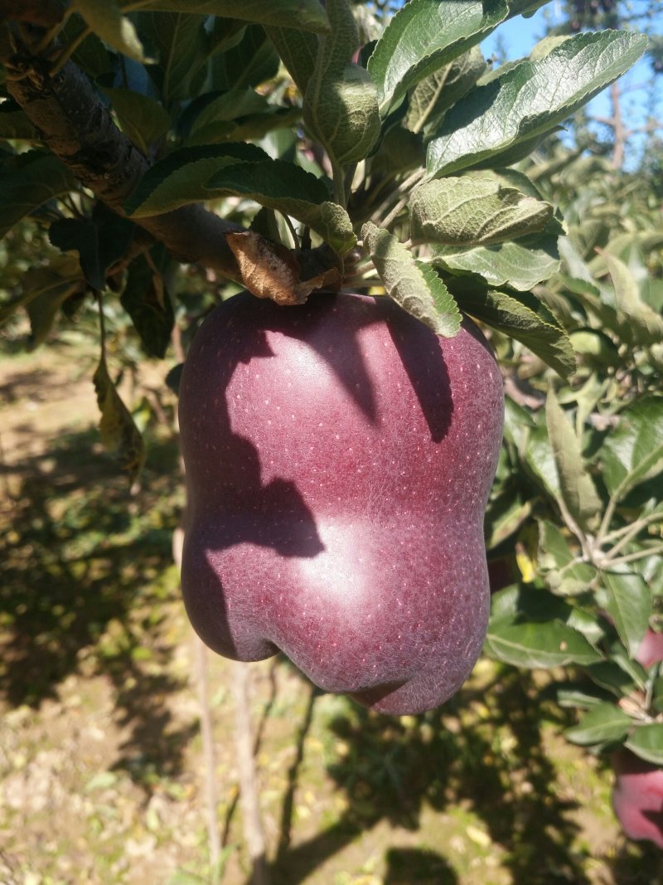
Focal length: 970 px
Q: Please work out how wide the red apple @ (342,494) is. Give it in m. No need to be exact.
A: 0.07 m, roughly.
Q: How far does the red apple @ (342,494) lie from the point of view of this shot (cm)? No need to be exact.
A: I'd say 23 cm.
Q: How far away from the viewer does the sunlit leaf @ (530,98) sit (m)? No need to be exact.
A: The sunlit leaf @ (530,98) sits about 0.21 m away.
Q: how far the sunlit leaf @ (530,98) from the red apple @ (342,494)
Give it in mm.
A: My estimate is 99 mm.
